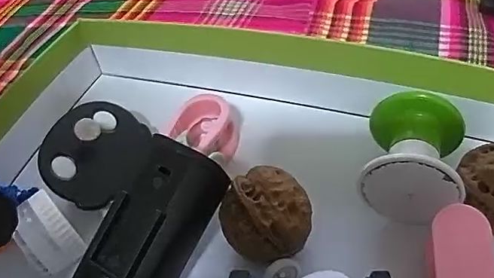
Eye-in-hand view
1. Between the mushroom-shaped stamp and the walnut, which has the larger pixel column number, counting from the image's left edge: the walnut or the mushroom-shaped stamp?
The mushroom-shaped stamp.
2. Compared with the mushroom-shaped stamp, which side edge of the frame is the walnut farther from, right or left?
Right.
